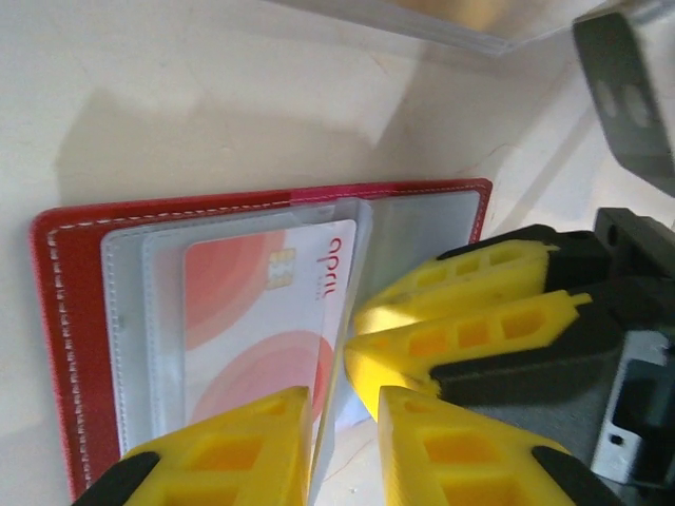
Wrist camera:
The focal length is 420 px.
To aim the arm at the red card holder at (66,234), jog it 5.5 cm left and 4.0 cm up.
